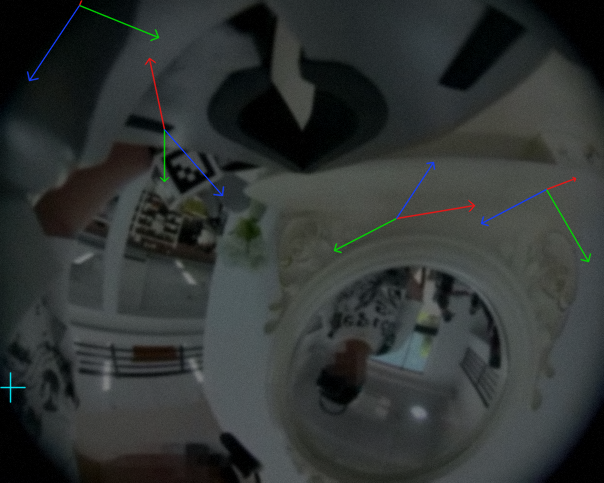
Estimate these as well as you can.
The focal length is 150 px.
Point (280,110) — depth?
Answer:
The camera is 7.8 centimeters from point (280,110).
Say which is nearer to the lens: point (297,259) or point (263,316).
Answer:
Point (297,259) is closest.
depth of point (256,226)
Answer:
That's 41.4 centimeters.
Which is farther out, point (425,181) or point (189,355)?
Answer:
Point (189,355) is deeper.
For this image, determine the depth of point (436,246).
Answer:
It's 17.8 centimeters away.
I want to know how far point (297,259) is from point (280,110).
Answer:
Best guess: 28.1 centimeters.
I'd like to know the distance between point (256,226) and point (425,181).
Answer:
roughly 39.8 centimeters
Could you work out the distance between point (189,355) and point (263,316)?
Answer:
The distance is about 354.1 centimeters.
